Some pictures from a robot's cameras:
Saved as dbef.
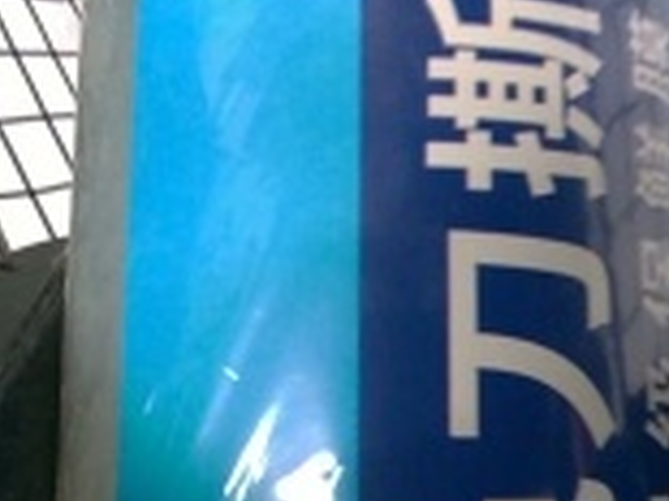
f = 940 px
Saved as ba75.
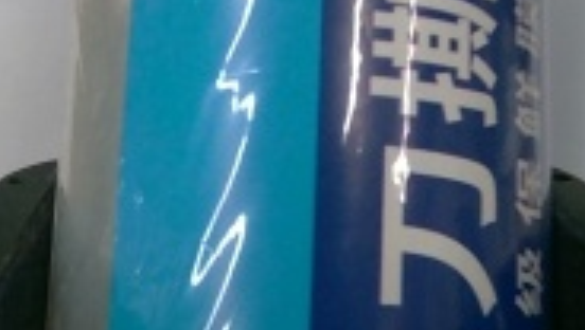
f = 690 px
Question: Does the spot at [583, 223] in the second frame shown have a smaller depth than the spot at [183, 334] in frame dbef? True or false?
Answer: False

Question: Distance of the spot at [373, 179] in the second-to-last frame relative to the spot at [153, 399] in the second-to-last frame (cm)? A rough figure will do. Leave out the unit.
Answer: 2

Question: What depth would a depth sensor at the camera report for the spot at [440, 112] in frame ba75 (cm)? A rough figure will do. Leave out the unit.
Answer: 7

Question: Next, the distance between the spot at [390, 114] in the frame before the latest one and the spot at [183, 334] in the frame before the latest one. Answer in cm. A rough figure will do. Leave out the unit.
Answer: 2

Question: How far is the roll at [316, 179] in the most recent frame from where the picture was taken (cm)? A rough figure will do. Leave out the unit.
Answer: 6

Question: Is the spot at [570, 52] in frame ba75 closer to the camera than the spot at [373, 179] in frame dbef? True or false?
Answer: False

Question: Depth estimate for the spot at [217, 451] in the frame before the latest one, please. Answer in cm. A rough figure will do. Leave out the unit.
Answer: 6

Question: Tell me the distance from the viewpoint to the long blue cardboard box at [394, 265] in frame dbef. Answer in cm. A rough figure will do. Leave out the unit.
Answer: 6

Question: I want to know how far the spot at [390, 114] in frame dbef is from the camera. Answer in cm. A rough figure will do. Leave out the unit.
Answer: 6

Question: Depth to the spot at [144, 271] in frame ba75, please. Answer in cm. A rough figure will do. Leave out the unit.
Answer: 6

